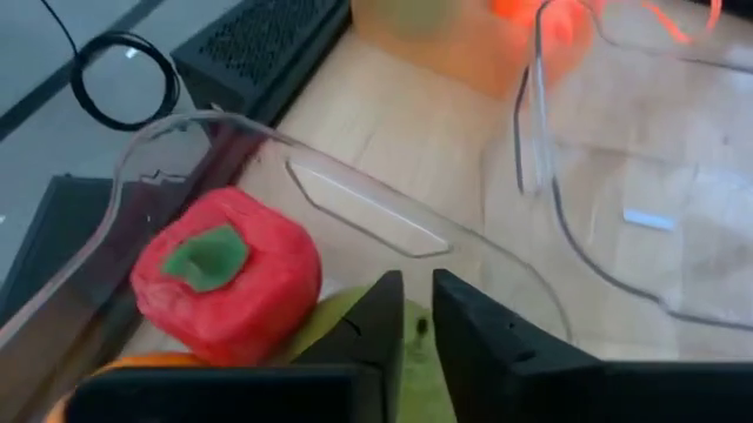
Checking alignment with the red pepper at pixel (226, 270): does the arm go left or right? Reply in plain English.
Relative to the end effector, the red pepper at pixel (226, 270) falls on the left.
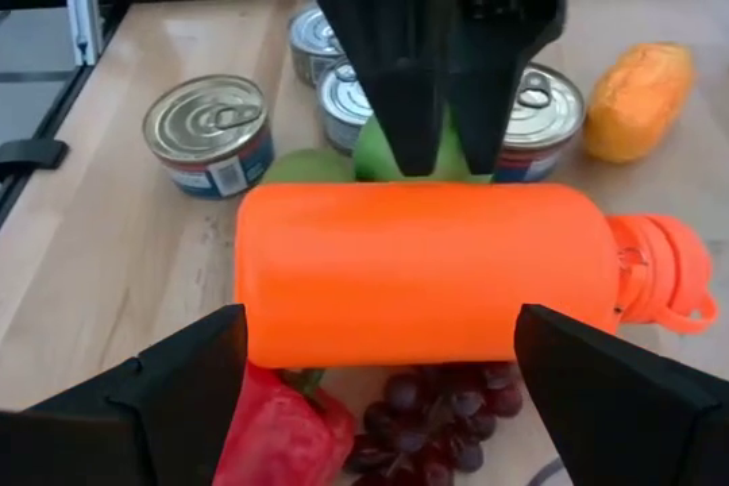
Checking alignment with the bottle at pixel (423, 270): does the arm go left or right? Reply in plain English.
Relative to the end effector, the bottle at pixel (423, 270) falls on the right.
